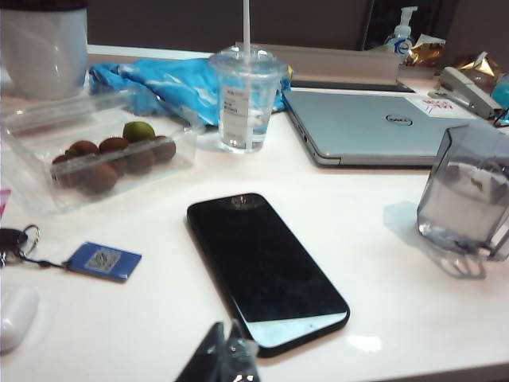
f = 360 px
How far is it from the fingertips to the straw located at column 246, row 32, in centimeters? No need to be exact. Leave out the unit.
42

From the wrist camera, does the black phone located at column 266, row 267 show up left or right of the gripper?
right

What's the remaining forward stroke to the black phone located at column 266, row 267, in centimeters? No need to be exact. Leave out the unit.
16

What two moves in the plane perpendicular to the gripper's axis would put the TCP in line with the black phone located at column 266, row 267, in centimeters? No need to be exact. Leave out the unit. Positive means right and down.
(1, 11)

